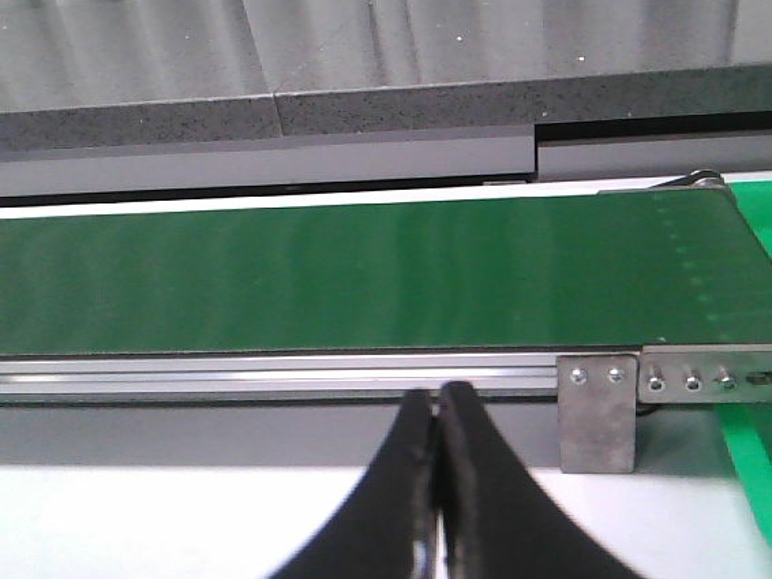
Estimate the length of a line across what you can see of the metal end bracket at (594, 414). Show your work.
Real size ≈ 3.3 cm
Opposite edges: (558, 414), (634, 414)
Size in pixels = 634 − 558 = 76 px
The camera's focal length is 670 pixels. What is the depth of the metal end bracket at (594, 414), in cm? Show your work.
Distance from the camera = focal length × real size / size in pixels = 670 × 3.3 / 76 = 29.1 cm
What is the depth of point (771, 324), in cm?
28.7
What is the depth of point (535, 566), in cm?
6.5
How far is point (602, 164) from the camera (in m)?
0.597
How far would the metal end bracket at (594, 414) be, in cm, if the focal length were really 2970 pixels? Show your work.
Distance from the camera = focal length × real size / size in pixels = 2970 × 3.3 / 76 = 129.0 cm
